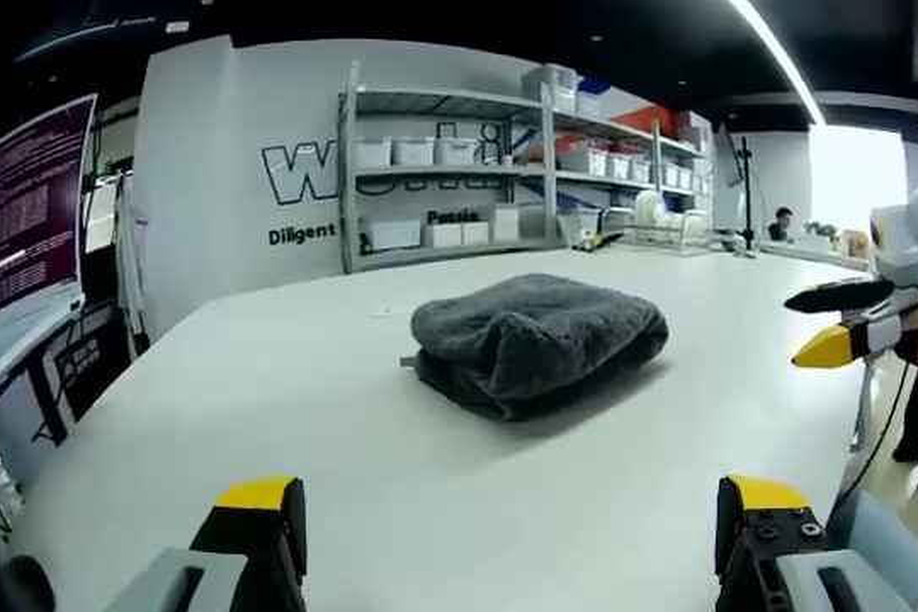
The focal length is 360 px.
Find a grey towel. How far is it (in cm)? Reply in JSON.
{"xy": [526, 344], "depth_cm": 22.3}
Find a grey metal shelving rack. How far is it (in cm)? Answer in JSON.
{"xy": [514, 109], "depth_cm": 262.9}
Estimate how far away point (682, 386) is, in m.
0.285
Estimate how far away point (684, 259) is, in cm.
114.4
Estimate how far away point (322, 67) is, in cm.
203.2
